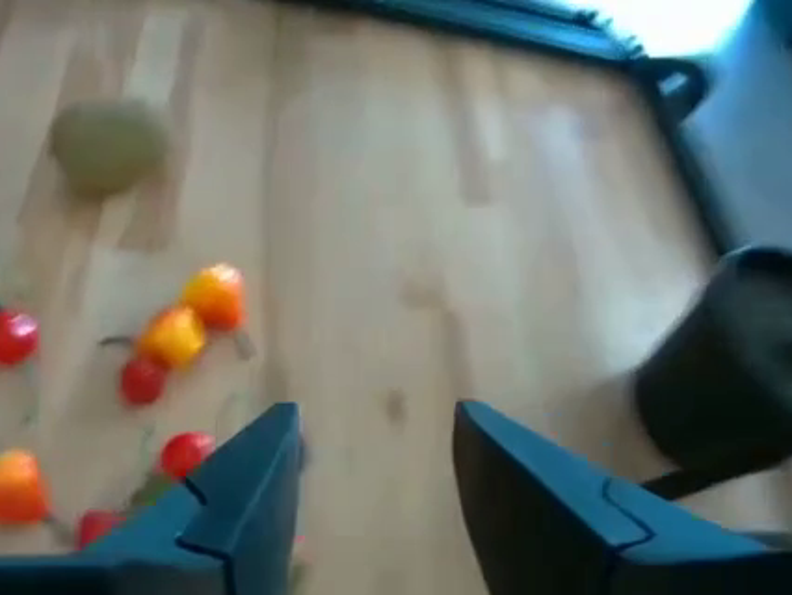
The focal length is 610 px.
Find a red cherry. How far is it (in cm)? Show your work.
Position in the image: (10, 328)
Edge pixels: (11, 311), (11, 365)
Span in pixels = 365 − 311 = 54 px
Actual span ≈ 2.5 cm
Distance from the camera = focal length × actual span / span in pixels = 610 × 2.5 / 54 = 28.2 cm
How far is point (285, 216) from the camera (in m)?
0.386
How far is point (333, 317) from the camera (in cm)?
35.6
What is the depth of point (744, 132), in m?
2.286
